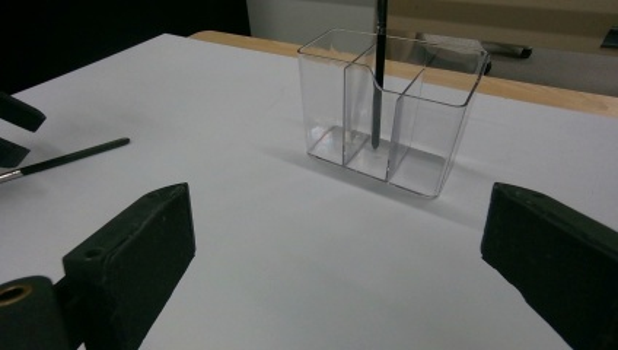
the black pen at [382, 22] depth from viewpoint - 244 mm
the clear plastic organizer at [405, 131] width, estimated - 126 mm
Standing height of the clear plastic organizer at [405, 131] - 99 mm
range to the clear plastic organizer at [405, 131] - 229 mm
